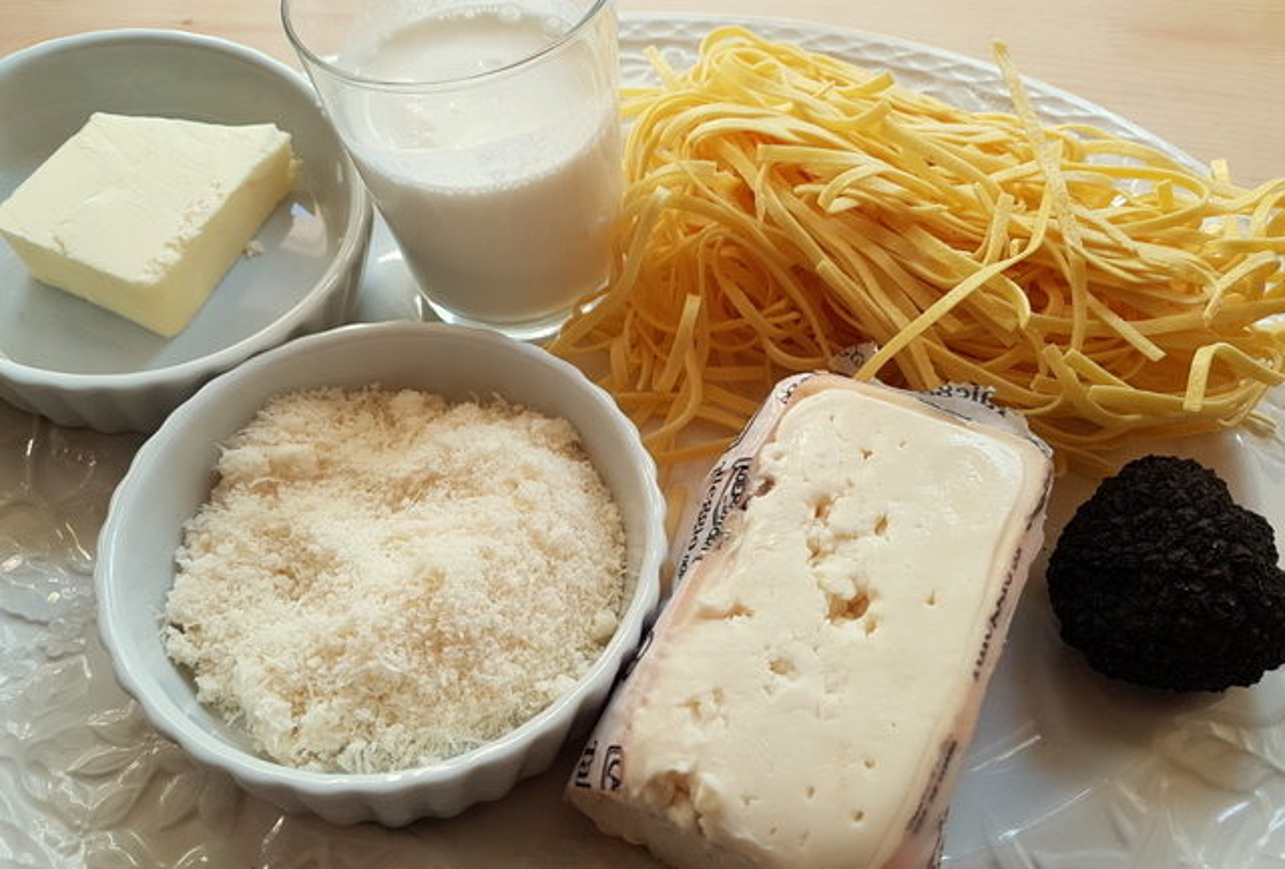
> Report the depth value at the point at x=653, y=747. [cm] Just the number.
33.3
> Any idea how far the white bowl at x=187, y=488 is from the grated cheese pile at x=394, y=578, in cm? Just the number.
5.9
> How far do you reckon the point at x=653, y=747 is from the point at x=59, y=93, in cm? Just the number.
25.6
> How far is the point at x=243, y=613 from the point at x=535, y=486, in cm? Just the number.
6.4
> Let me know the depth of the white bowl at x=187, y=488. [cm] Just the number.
38.9
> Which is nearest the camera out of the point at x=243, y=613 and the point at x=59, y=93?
point at x=243, y=613
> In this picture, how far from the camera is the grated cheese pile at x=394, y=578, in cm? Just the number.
36.0
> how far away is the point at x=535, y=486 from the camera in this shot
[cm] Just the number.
37.6
